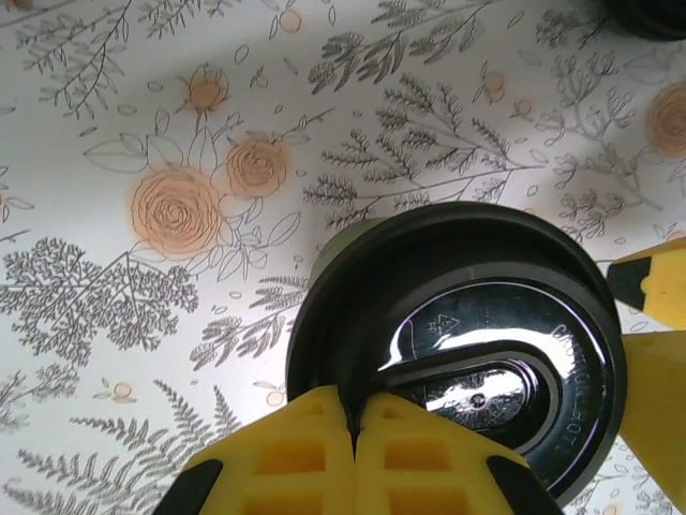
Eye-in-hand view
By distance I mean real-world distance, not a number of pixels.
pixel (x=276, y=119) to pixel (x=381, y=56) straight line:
5.6 centimetres
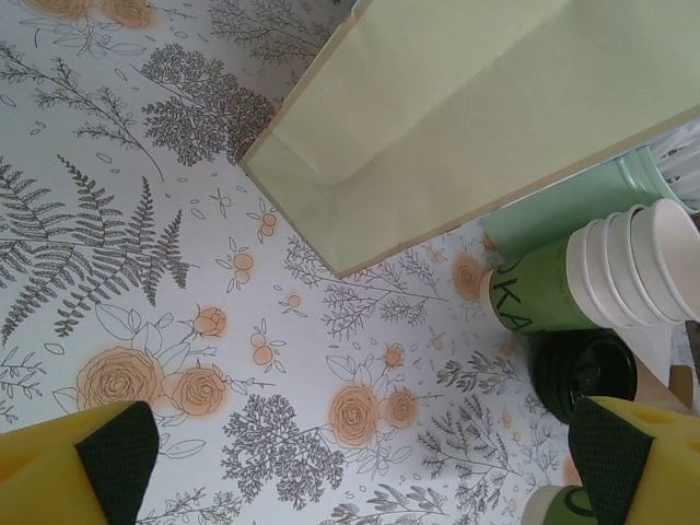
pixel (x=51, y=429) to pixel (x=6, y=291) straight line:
17.3 centimetres
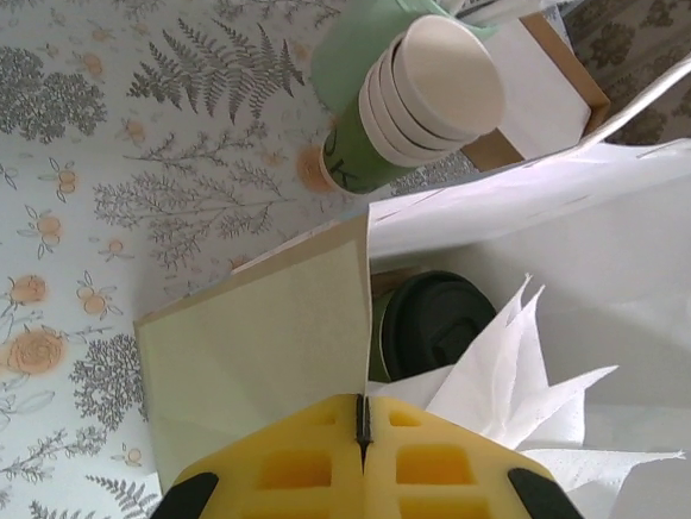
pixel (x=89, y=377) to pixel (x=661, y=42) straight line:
80.8 centimetres
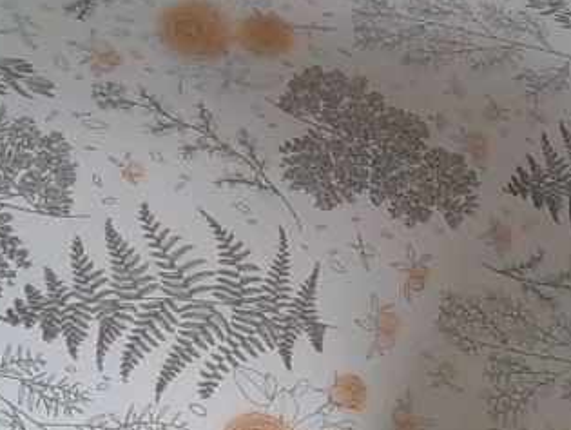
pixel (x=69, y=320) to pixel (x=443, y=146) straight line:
23.5 centimetres
